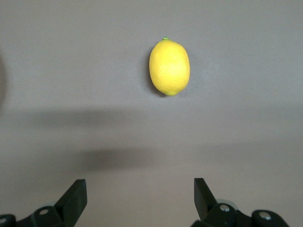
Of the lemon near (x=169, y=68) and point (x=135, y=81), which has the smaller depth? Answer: Pretty sure it's the lemon near (x=169, y=68).
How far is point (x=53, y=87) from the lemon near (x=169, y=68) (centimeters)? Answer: Straight line: 18 centimeters.
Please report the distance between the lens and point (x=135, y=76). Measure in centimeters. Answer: Approximately 29 centimeters.
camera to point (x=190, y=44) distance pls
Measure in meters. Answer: About 0.30 meters.
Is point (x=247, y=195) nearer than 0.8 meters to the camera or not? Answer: Yes
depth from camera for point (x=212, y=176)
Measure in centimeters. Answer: Roughly 33 centimeters.
